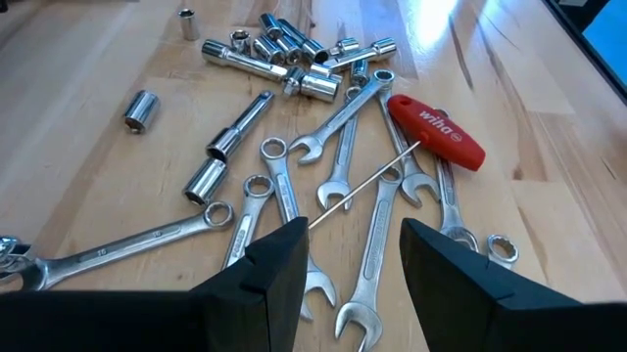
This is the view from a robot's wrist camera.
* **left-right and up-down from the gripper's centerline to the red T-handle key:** right: 7.3 centimeters; up: 1.0 centimeters
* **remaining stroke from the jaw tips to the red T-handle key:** 11.0 centimeters
